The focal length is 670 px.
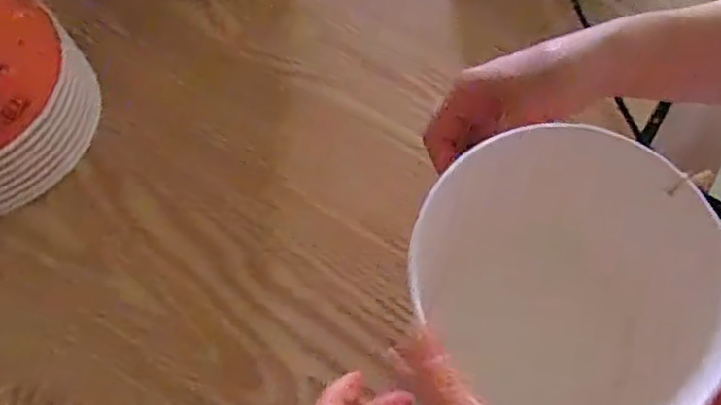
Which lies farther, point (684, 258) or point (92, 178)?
point (92, 178)

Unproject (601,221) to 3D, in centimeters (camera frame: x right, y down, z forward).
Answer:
(17.5, 1.4, 46.8)

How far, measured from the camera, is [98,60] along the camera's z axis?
1.869 feet

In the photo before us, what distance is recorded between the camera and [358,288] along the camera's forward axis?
1.527 ft

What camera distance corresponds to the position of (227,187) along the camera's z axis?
0.505 meters

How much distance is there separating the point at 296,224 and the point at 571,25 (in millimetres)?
276

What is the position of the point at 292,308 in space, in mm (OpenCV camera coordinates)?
(-42, 69, 466)

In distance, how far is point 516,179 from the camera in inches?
18.47

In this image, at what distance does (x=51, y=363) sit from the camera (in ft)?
1.526

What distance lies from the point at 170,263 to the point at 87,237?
2.54 inches

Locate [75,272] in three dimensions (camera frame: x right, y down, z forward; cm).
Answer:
(-18.9, 4.5, 49.5)

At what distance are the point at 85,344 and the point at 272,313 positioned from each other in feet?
0.385

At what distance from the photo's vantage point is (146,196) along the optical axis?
508 millimetres

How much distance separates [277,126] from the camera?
0.528 metres

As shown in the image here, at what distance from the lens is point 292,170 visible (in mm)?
508

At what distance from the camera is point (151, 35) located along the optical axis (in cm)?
57.1

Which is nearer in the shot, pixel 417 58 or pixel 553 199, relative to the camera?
pixel 553 199

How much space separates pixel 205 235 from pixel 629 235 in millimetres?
300

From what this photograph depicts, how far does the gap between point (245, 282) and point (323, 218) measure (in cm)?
6.7

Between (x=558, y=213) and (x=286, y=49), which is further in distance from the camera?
(x=286, y=49)
